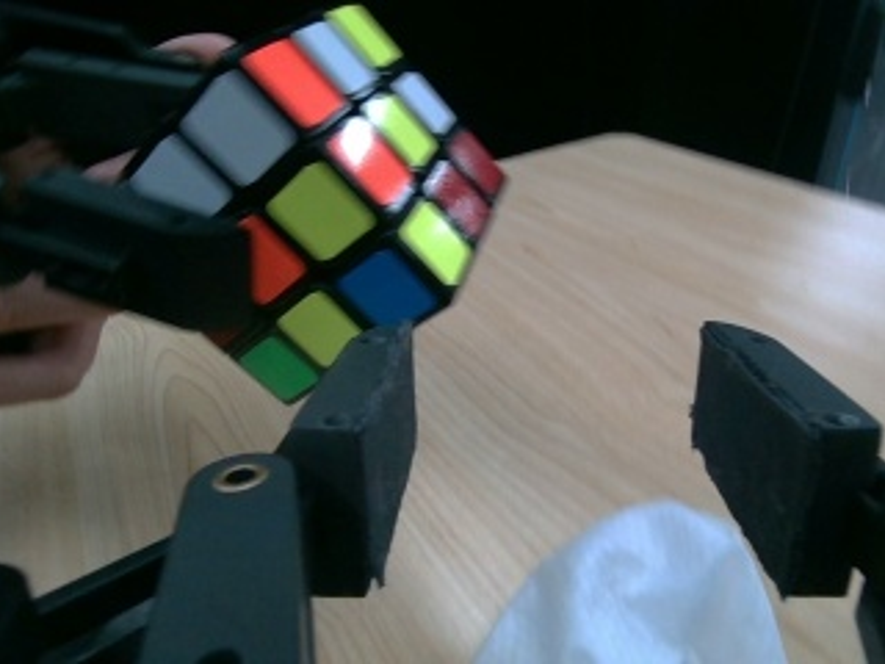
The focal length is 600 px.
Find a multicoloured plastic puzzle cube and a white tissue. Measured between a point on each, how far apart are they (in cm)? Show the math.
Multicoloured plastic puzzle cube: at (319, 148), depth ≈ 11.1 cm
White tissue: at (645, 596), depth ≈ 18.6 cm
Offset across the image ≈ 14.0 cm
Depth offset = 18.6 − 11.1 = 7.5 cm
Distance = √(offset across the image² + depth offset²) = √(14.0² + 7.5²) = 15.9 cm
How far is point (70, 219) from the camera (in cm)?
10.6
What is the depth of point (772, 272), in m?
0.367
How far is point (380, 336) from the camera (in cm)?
9.1
